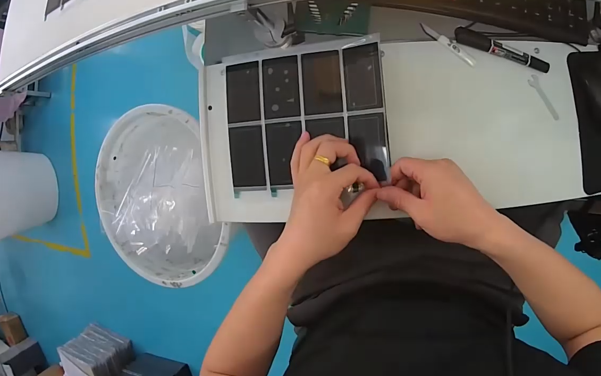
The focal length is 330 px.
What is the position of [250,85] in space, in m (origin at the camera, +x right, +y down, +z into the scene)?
(-0.072, -0.140, 0.440)

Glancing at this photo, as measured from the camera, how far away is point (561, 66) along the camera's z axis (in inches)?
13.10

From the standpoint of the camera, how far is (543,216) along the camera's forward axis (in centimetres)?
40.8

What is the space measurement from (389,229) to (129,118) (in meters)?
0.651

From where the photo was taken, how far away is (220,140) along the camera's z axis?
0.461m

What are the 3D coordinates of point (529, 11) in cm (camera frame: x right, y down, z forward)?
(30.7, -23.9, 31.7)

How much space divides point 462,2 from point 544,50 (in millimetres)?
143

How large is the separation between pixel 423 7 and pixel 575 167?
32.3 centimetres

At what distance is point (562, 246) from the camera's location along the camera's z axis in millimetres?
690

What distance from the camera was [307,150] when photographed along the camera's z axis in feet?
1.316

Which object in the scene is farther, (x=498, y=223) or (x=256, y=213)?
(x=256, y=213)

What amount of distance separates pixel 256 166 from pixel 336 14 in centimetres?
23.6

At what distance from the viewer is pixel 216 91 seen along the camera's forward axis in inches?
17.91

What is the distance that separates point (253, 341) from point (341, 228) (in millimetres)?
196

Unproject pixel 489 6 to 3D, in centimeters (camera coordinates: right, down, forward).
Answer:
(24.6, -24.1, 33.3)

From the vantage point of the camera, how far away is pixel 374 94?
38.8 centimetres

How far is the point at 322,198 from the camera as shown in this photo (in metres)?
0.363

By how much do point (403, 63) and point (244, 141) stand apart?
24.1 centimetres

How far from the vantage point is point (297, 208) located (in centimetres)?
38.3
